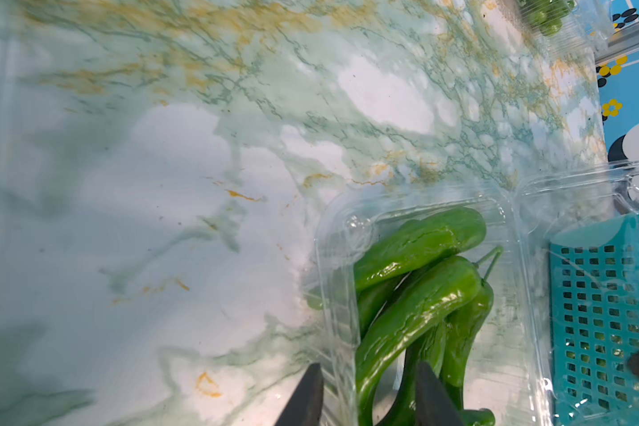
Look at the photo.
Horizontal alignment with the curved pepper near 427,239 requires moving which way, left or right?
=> right
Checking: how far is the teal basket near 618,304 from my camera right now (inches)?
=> 10.6
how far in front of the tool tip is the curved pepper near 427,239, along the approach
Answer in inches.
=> 2.9
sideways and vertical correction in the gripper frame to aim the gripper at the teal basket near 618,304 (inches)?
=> right 9.0, down 4.1
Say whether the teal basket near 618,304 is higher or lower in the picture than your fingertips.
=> higher
